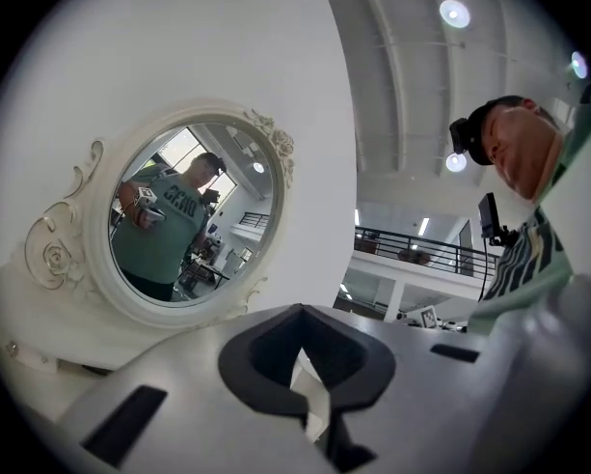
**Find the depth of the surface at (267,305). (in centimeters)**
60.0 centimeters

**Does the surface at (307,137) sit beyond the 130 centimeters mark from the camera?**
no

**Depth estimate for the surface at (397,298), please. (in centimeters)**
269.9 centimeters

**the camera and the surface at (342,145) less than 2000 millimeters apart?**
yes

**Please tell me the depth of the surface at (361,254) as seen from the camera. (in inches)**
146.1 inches

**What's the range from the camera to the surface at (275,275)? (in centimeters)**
60.4 centimeters

